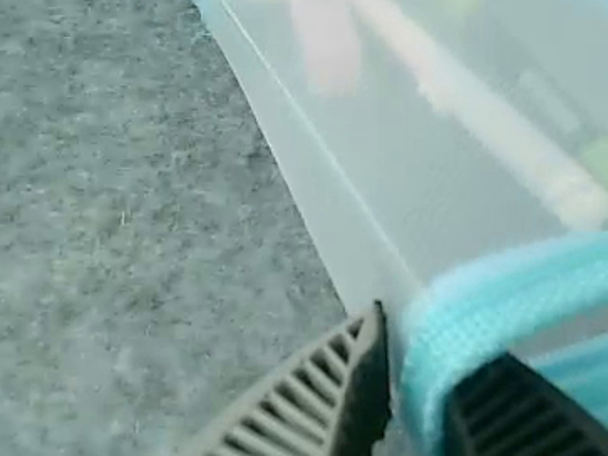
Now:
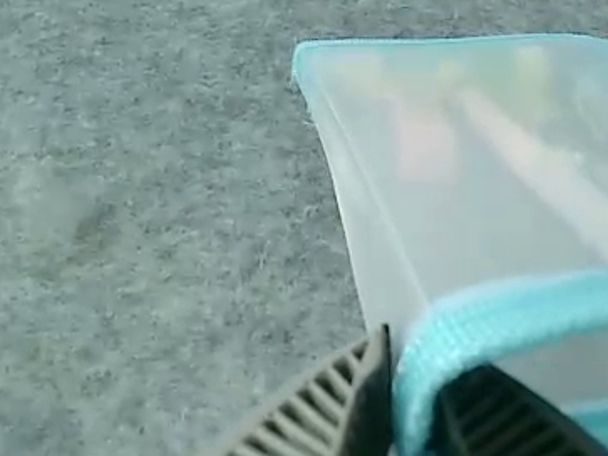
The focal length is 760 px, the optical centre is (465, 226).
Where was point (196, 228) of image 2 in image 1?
[44, 183]
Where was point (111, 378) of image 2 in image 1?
out of view
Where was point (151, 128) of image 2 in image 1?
out of view
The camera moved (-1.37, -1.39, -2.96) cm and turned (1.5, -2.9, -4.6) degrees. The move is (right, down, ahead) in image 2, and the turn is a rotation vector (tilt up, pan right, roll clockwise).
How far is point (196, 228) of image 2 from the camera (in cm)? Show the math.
Same point in image 1: (44, 183)
Lens distortion: small
Corrected for the turn = (44, 183) rotated by (-1.5, 2.9, 4.6) degrees = (97, 173)
Disparity in x = 97 - 196 = -99 px
Pixels from centre = 97 - 465 = -368 px
Depth = (focal length * move right - pixels from centre * move ahead) / disparity = (760 * (-1.37) - (-368) * (-2.96)) / (-99) = (-1041.2 - 1089.28) / (-99) = -2130.48 / (-99) = 21.5 cm
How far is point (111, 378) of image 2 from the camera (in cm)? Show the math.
Same point in image 1: out of view, so can't triangulate
Estimated depth ~ 20.2 cm
